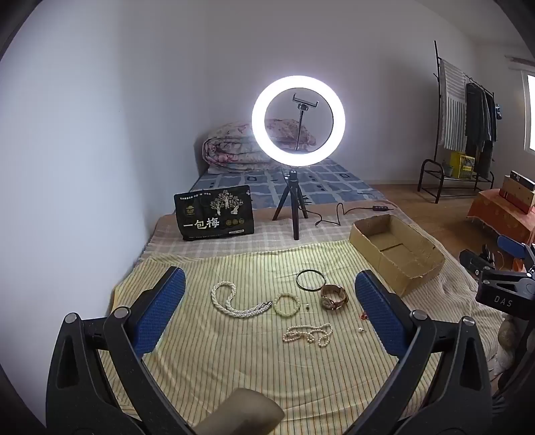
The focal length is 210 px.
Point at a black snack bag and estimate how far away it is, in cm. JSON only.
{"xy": [215, 213], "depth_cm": 60.6}
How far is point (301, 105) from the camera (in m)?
0.49
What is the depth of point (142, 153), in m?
0.59
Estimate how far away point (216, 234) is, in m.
0.62
